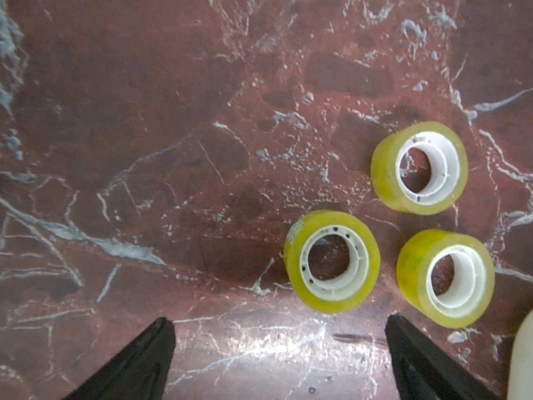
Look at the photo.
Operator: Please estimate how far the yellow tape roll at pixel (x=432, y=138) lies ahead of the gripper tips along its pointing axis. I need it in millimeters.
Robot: Close to 58 mm.
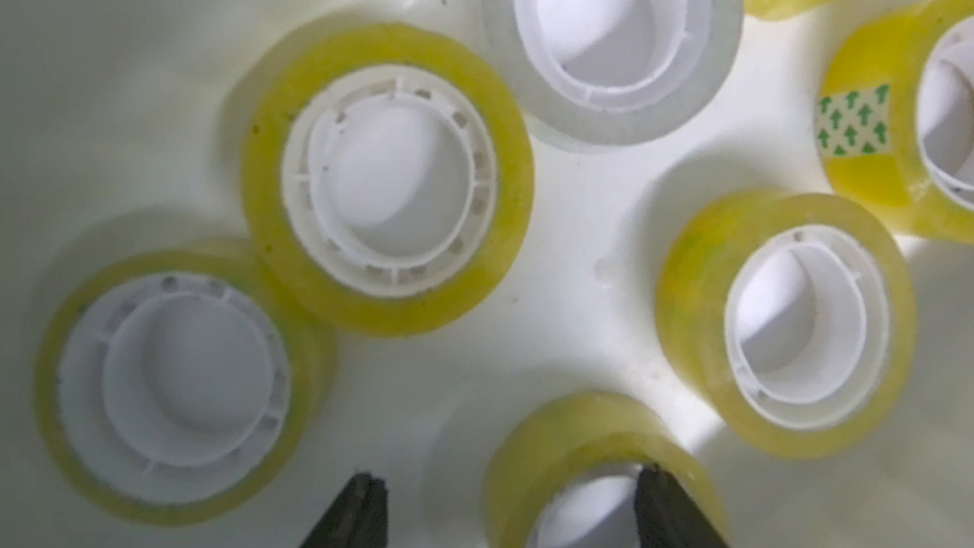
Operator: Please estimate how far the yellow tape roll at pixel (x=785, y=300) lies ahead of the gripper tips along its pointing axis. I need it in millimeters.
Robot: Close to 32 mm.
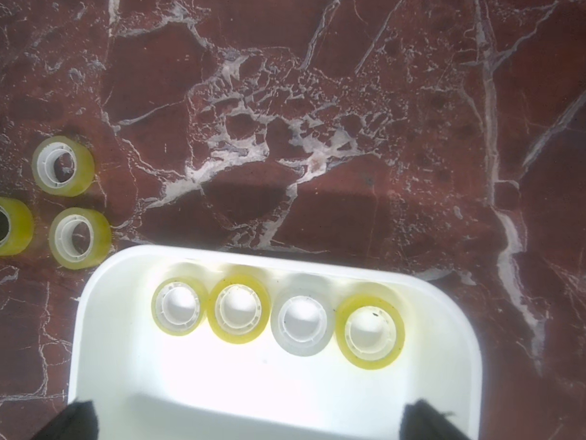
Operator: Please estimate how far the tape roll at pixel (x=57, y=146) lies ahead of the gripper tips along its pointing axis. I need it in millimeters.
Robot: Close to 210 mm.
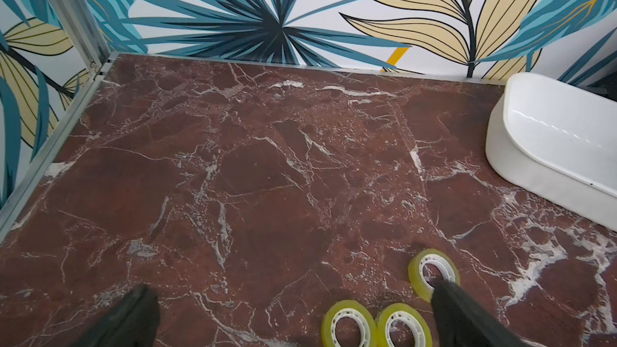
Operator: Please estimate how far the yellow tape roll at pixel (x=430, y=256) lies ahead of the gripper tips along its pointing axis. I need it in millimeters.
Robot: Close to 153 mm.
